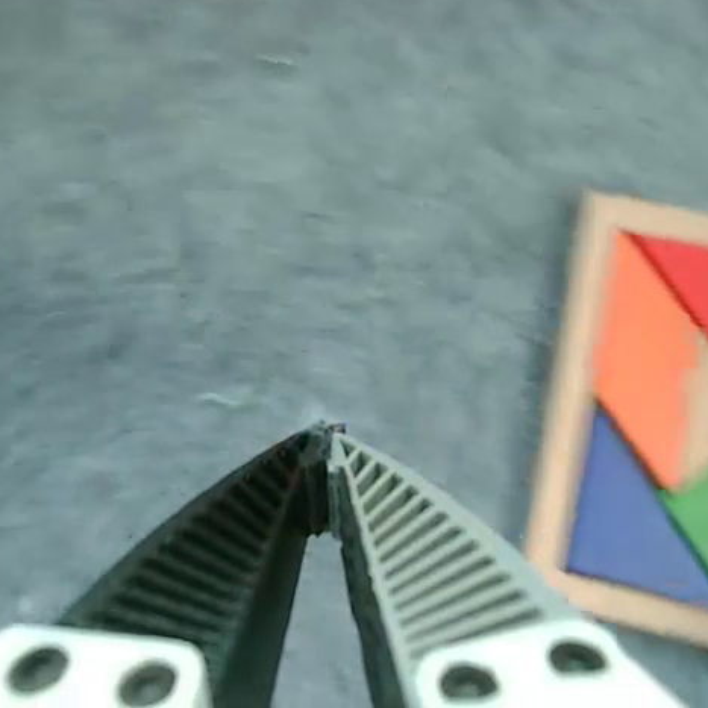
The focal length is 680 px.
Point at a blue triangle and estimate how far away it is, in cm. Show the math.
Pixel: (628, 541)
Edge pixels: (569, 561), (663, 505)
Span in the image = sqrt((663 - 569)^2 + (561 - 505)^2) = 109 px
Real span: about 3.2 cm
Depth = focal length * real span / span in the image = 680 * 3.2 / 109 = 20.0 cm
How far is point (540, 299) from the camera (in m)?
0.215
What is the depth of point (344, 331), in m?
0.216
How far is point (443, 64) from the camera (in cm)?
22.0
